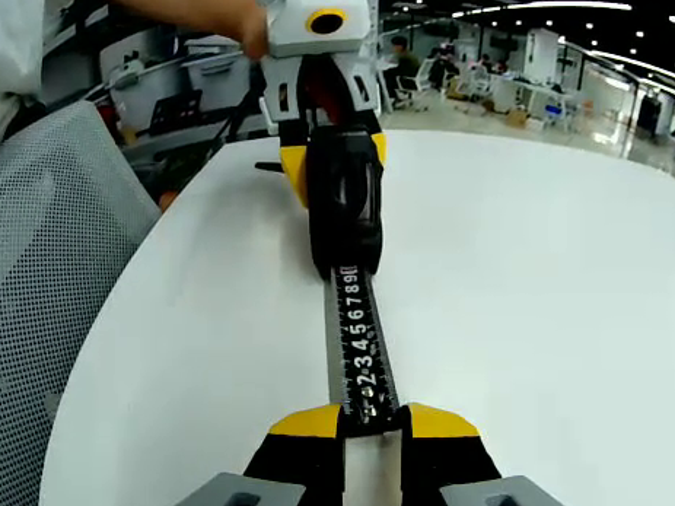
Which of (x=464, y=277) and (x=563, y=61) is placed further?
(x=563, y=61)

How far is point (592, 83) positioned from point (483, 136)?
221.49 inches

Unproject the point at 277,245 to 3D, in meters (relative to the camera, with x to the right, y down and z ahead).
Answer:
(-0.049, -0.006, 0.248)

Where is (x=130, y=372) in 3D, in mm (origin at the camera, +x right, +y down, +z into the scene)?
(-130, 72, 149)

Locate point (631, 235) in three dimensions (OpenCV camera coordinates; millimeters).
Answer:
(327, -19, 229)

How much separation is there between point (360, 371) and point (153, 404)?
117mm

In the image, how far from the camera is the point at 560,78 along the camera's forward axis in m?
3.711

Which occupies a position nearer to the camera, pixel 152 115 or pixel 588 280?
pixel 588 280

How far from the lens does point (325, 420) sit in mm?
89

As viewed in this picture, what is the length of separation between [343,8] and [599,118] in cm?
576.1

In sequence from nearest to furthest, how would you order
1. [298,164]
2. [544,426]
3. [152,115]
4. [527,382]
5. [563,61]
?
[544,426] < [527,382] < [298,164] < [152,115] < [563,61]

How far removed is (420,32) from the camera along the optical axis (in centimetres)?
434.5

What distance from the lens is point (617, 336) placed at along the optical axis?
5.45 inches

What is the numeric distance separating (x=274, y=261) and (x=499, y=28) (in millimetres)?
6266

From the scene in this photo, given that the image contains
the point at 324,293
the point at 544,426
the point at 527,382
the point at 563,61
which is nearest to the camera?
the point at 544,426

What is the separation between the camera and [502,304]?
18.0 cm

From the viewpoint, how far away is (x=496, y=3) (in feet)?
12.035

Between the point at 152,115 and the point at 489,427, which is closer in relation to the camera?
the point at 489,427

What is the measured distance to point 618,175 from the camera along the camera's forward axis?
0.386 m

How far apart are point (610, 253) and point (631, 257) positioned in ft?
0.099

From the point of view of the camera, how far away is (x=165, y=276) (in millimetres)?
222

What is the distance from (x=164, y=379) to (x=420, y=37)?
5.960 meters

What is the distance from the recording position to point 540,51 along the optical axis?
12.070 feet
